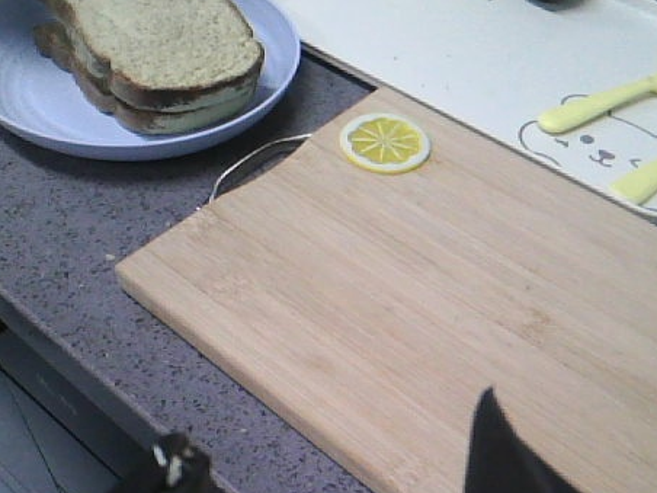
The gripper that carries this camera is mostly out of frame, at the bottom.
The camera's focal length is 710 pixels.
(1) I need the approach-axis distance from the fingertips to the bread at pixel [151, 38]. (Unit: cm) Format: JSON
Solution: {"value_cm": 37.9}
(2) Camera view: the bread at pixel [151, 38] left or right of the gripper? Format: JSON
Solution: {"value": "left"}
(3) How far vertically does the bread at pixel [151, 38] sit from the gripper's forward line, in the gripper's own frame in cm? Format: JSON Positive means up.
Solution: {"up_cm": 5.7}
